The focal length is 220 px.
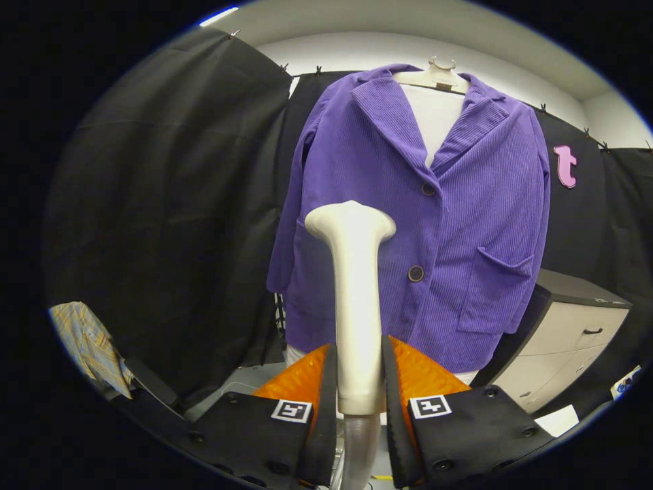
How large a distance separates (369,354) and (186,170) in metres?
0.847

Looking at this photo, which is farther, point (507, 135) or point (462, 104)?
point (462, 104)

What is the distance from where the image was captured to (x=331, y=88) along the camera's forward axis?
0.329 m

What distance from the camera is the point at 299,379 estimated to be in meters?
0.090

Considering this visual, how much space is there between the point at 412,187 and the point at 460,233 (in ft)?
0.315

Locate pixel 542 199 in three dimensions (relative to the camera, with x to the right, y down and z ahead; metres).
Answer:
(0.324, -0.089, 0.212)

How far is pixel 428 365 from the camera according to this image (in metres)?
0.090

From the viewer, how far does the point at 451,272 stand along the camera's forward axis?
261 millimetres

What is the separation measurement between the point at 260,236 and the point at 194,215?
380 millimetres

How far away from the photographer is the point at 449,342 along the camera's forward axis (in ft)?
0.851

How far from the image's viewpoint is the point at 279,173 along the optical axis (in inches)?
42.60

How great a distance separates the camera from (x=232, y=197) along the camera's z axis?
87.3 centimetres

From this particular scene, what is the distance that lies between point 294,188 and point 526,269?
38.2 centimetres

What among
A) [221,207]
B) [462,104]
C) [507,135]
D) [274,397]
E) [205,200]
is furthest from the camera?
[221,207]

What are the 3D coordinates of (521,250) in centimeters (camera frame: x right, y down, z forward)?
(27.8, 0.5, 23.0)

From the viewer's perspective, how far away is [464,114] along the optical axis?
0.236 m

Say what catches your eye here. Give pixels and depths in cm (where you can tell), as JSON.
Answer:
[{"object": "low cabinet", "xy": [566, 340]}, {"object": "purple corduroy jacket", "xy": [464, 224], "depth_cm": 25.2}, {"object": "cream garment steamer", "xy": [356, 299], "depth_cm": 14.3}, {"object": "hanger", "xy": [439, 73]}]

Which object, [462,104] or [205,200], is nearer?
[462,104]
